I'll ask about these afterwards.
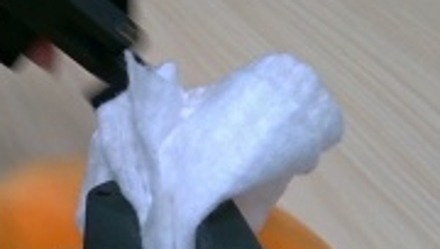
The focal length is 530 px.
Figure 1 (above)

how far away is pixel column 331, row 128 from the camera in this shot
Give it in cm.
11.4 centimetres
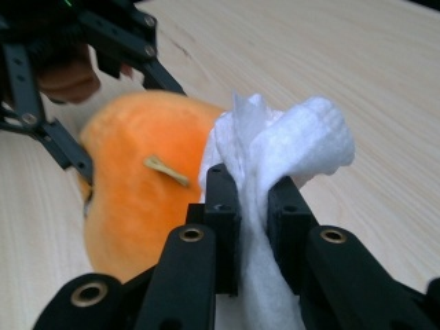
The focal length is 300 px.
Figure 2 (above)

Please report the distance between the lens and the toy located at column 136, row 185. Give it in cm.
11.4 centimetres
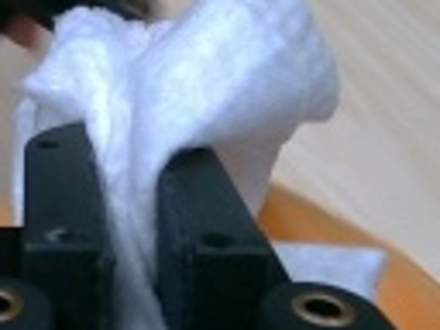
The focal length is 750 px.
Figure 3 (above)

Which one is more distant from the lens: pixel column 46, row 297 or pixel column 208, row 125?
pixel column 208, row 125
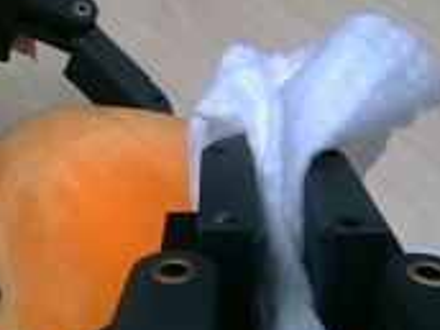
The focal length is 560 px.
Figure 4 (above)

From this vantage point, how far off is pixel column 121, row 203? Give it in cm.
11.1 centimetres
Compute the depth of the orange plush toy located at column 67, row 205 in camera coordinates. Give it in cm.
11.0 centimetres
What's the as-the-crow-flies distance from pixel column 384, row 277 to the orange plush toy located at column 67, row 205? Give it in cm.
6.6 centimetres
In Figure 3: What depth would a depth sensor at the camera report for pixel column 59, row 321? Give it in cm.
7.3 centimetres
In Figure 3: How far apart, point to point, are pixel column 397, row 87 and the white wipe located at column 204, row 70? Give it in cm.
23.8 centimetres
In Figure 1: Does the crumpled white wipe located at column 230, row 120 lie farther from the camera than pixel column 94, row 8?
no
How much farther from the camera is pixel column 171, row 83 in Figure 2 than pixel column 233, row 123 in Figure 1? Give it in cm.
8.0 centimetres
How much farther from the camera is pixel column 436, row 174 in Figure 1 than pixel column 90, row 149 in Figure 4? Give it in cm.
18.9 centimetres
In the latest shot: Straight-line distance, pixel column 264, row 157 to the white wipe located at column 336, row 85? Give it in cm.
2.0 centimetres
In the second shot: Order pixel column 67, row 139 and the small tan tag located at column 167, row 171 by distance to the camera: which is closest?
the small tan tag located at column 167, row 171
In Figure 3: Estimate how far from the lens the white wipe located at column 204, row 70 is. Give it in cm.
9.4 centimetres
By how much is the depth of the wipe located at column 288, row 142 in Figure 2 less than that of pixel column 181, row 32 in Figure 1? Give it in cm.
25.3 centimetres
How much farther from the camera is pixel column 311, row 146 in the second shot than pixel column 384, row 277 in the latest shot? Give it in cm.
3.0 centimetres
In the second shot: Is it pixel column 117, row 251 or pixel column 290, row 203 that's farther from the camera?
pixel column 117, row 251
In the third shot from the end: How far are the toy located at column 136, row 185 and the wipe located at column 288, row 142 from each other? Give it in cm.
5.9 centimetres
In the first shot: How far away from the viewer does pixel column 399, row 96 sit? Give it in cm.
35.1 centimetres
